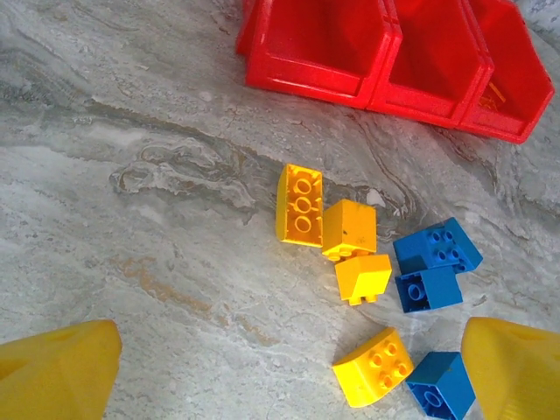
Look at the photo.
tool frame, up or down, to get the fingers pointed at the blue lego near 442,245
down

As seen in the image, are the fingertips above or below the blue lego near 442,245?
below

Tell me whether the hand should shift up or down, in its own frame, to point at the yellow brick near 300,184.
down

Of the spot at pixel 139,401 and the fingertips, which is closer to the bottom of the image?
the spot at pixel 139,401

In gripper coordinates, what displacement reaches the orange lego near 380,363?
6.6 cm to the right, 13.3 cm down, 10.6 cm forward

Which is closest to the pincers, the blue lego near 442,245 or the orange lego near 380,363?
the orange lego

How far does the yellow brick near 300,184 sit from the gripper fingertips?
approximately 19.2 cm

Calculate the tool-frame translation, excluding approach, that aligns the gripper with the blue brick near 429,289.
11.4 cm to the right, 10.4 cm down

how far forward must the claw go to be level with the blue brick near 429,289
approximately 15.4 cm

